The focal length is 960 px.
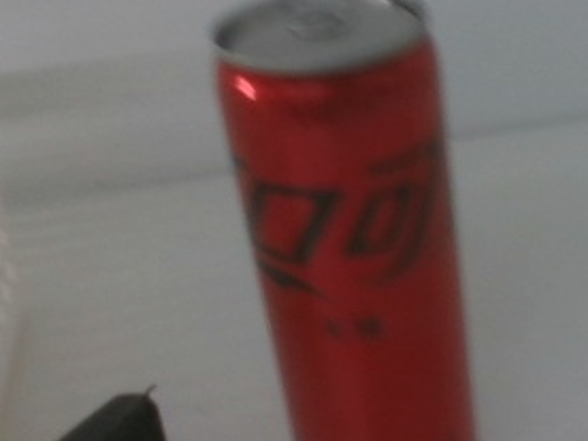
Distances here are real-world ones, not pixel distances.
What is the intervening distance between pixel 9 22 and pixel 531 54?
0.26m

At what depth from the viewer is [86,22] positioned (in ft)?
1.59

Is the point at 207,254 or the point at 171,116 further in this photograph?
the point at 171,116

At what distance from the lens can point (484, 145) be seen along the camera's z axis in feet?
1.68

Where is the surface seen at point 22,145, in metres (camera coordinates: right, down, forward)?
(-0.136, -0.038, 0.515)

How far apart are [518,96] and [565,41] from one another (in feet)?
0.13

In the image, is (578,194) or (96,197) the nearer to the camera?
(578,194)

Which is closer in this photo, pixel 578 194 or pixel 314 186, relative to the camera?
pixel 314 186

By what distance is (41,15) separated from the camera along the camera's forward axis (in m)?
0.48

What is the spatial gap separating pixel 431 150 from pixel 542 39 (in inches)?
11.91

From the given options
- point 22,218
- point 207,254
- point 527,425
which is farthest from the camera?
point 22,218

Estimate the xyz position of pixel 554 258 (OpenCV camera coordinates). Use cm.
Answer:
(11.2, 1.7, 40.5)

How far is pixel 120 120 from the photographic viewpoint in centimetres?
51.1

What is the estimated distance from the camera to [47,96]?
0.50m

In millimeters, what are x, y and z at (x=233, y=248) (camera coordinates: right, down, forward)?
(-27, 13, 452)

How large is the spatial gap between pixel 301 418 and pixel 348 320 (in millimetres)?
45

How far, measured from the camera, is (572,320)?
0.36 m

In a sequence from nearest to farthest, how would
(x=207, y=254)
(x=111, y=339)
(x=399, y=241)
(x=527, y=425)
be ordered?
1. (x=399, y=241)
2. (x=527, y=425)
3. (x=111, y=339)
4. (x=207, y=254)

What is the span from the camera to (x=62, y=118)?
50.9 centimetres

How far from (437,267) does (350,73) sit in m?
0.07

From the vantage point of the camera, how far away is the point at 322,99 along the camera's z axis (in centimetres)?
19.8

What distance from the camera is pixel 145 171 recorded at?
0.53 metres

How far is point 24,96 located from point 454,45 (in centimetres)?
21.7
